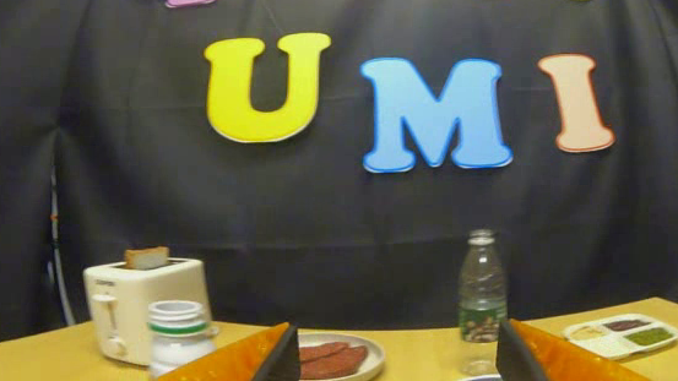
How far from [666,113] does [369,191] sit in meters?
0.816

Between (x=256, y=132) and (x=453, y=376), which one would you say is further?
(x=256, y=132)

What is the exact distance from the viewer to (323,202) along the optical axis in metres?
0.905

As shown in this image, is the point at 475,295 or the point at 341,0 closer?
the point at 475,295

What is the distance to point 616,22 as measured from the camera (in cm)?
86.5

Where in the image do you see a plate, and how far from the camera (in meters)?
(367, 374), 0.459 meters

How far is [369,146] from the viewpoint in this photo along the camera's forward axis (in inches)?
35.90

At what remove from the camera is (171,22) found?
100.0cm

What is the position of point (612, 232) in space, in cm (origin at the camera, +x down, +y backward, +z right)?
(12.7, -80.9, 65.4)

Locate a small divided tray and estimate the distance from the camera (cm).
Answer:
[619,338], 43.9 cm

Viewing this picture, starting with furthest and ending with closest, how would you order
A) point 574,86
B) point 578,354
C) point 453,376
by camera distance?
point 574,86
point 453,376
point 578,354

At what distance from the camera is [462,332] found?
1.556 ft

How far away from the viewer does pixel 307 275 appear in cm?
88.8

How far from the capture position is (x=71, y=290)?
916 millimetres

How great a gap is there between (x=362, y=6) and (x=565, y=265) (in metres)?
0.919

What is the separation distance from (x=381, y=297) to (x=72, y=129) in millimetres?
983

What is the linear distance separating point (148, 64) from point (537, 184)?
1.080 metres

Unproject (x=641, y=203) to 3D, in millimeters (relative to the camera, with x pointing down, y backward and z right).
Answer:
(50, -805, 755)

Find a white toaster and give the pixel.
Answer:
(136, 301)

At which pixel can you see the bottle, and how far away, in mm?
(482,300), 459 mm

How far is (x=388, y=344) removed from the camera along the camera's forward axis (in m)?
0.600
